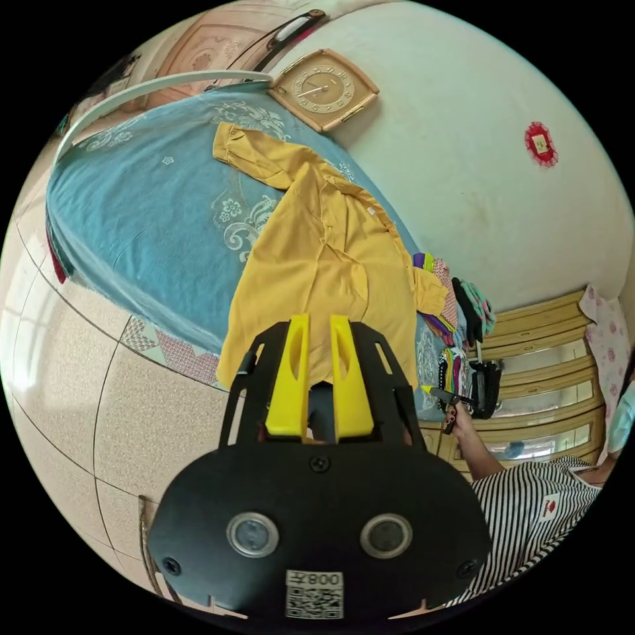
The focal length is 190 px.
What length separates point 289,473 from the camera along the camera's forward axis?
44mm

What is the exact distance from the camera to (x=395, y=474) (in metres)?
0.04

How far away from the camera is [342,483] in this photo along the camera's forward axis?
0.04 meters
